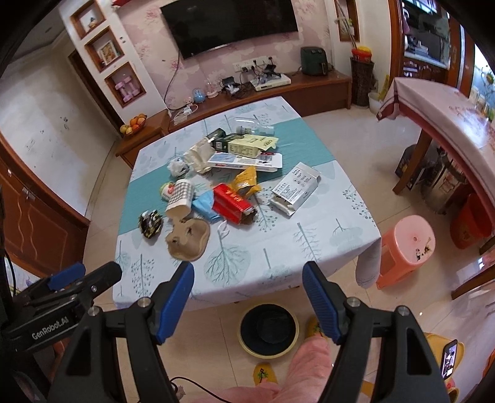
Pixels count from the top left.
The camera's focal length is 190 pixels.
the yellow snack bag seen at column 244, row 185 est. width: 5.8 cm
